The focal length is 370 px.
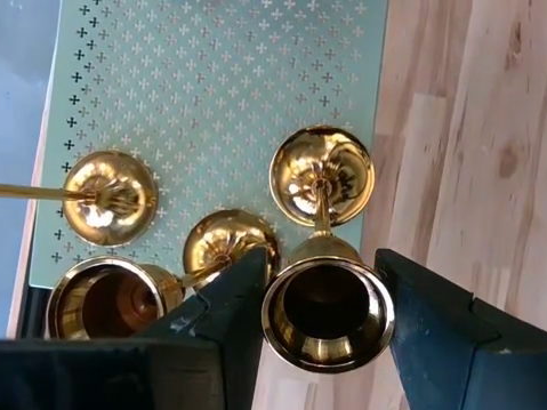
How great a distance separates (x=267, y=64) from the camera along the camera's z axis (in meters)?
0.256

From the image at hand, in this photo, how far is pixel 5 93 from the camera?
1.333 m

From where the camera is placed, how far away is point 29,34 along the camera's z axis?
1.325 m

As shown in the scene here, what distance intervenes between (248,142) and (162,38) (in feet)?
0.314

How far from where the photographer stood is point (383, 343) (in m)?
0.090

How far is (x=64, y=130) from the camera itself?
0.876 feet

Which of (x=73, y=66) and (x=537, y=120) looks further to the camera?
(x=537, y=120)

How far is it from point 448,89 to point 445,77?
14 mm

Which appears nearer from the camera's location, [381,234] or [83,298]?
[83,298]

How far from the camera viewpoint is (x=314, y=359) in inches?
3.69

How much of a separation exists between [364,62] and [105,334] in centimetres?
22.2

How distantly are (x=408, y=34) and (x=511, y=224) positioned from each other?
0.760ft

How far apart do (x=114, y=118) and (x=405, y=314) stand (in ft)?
0.811

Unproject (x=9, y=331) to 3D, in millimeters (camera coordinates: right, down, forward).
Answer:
(-303, 146, 433)

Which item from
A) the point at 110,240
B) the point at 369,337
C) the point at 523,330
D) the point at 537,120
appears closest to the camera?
the point at 523,330

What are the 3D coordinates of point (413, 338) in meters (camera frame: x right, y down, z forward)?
(0.031, 0.029, 0.078)

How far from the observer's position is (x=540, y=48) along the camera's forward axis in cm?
37.9

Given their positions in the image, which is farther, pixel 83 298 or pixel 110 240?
pixel 110 240

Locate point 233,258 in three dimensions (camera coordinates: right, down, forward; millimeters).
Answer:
(-25, 34, 239)

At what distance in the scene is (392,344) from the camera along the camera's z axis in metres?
0.090

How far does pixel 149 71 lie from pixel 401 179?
26.8cm

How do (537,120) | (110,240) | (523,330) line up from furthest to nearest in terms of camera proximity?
1. (537,120)
2. (110,240)
3. (523,330)

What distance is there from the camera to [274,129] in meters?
0.254
